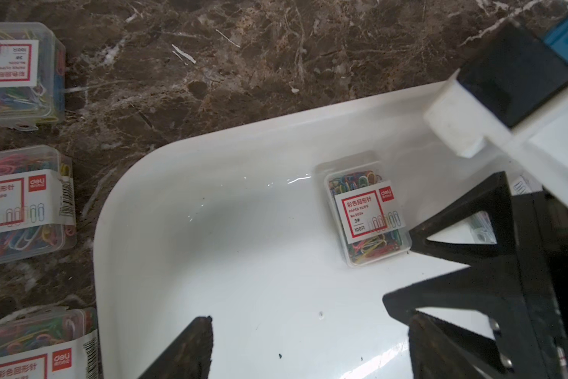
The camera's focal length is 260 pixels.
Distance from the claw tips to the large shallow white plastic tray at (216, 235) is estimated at 13 centimetres.
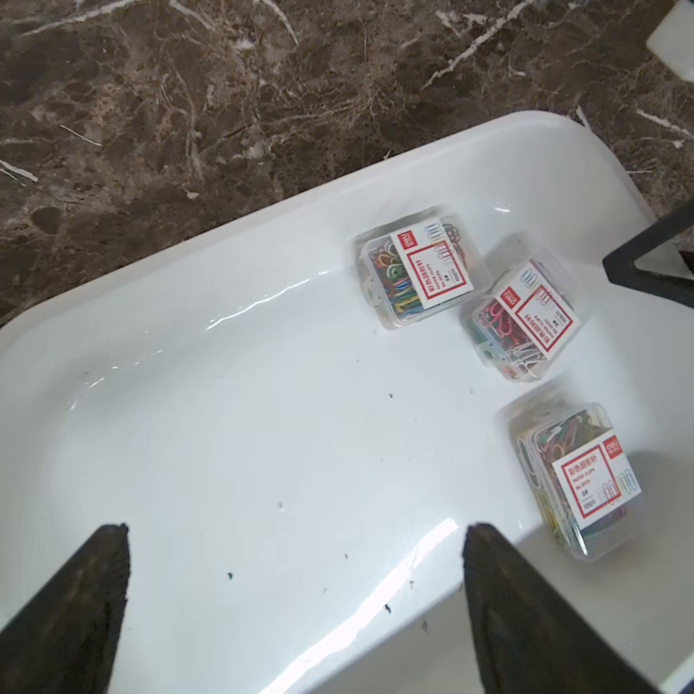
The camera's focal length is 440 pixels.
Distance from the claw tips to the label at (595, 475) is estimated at 23 centimetres.
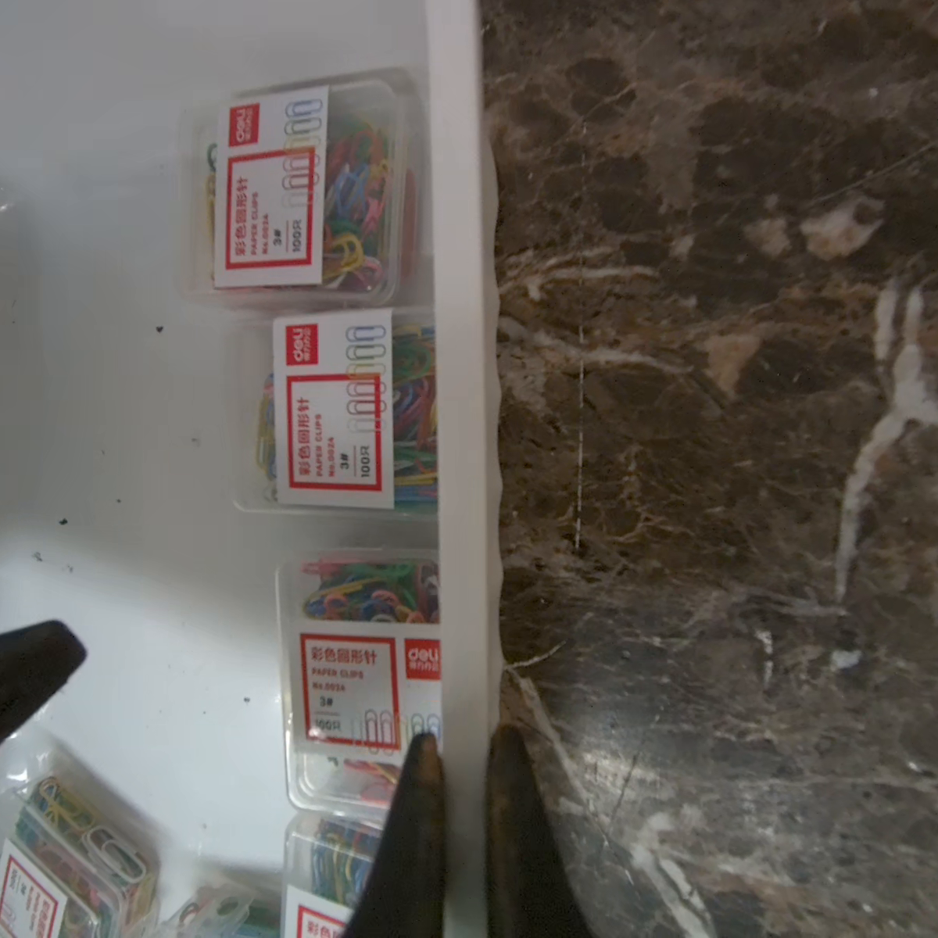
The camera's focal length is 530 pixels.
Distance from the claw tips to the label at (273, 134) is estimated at 15 centimetres.
